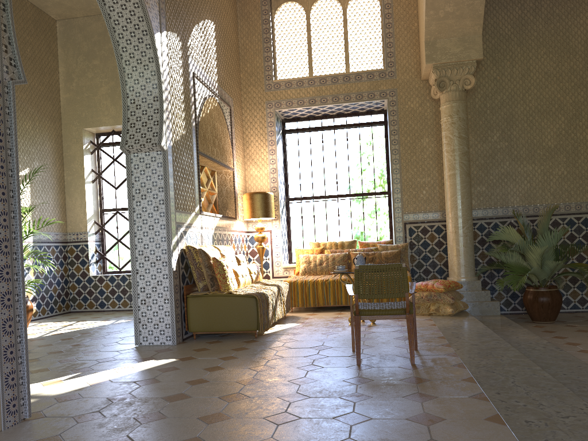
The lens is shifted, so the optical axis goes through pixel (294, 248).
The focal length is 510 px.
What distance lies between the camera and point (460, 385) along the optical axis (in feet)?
16.7

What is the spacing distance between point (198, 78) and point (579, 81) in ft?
28.3

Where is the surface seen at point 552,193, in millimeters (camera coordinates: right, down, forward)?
(5998, -1281, 11815)

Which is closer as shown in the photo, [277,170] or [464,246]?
[464,246]

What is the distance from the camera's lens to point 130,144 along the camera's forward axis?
8.01 metres

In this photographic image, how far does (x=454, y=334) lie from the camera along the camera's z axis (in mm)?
7841

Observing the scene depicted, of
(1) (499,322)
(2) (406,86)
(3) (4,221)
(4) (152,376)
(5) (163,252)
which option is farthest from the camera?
(2) (406,86)

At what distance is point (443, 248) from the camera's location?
482 inches

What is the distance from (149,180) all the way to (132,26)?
2.34 meters

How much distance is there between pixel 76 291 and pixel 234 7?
336 inches

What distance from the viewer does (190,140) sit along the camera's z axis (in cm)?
925

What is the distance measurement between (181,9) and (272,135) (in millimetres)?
4290

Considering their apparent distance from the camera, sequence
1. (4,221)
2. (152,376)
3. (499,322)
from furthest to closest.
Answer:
(499,322) > (152,376) > (4,221)

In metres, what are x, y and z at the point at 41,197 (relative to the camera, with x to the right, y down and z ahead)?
(-6.40, -1.31, 12.87)

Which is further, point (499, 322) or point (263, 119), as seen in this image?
point (263, 119)

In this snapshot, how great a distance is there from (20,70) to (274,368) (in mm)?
4163

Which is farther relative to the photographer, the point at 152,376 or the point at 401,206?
the point at 401,206

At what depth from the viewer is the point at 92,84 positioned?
13.7m

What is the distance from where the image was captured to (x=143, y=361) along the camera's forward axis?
699cm

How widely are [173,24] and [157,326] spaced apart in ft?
16.8

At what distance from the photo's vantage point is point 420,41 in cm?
1200

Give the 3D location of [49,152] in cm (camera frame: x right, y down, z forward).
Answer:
(-639, -252, 1330)

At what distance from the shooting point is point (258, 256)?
1299 centimetres
